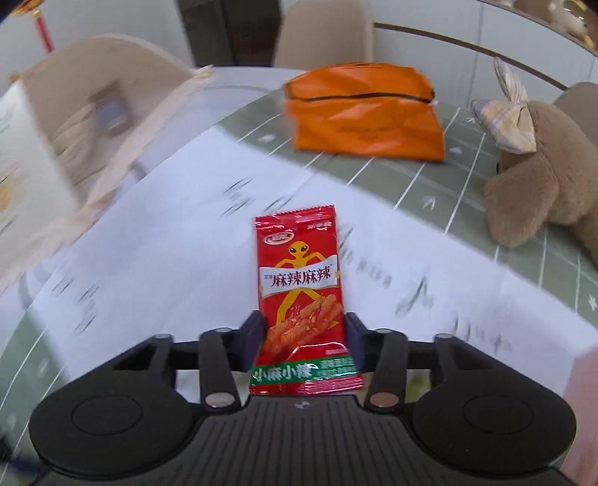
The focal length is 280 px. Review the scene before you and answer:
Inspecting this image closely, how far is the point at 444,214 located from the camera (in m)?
0.21

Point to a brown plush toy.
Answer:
(542, 180)

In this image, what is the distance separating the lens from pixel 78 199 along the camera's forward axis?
0.878 feet

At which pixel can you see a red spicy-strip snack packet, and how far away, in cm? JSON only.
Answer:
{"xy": [299, 269], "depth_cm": 18.8}

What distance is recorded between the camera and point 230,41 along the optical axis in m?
1.16

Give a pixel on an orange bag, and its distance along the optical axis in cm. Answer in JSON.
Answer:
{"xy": [363, 112], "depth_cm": 23.2}

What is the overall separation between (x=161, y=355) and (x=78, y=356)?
0.19 m

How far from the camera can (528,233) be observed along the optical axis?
167 millimetres

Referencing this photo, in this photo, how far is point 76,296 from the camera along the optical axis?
0.20m

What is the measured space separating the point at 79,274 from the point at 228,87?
1.296ft

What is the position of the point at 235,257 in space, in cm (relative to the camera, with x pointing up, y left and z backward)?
(-0.4, 5.1, -21.0)

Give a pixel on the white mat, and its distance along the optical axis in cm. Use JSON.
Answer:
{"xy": [168, 243], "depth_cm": 22.5}

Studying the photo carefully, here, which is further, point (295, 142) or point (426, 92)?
point (295, 142)

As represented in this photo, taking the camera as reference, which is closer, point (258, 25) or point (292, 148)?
point (292, 148)

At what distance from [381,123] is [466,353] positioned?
0.22 m

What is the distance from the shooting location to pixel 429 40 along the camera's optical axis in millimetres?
683

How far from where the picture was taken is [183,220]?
0.24 m

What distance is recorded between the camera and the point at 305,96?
0.23 m

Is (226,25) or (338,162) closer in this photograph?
(338,162)

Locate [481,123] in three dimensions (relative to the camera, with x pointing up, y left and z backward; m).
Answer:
(0.098, -0.136, -0.162)

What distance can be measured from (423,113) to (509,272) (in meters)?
0.16
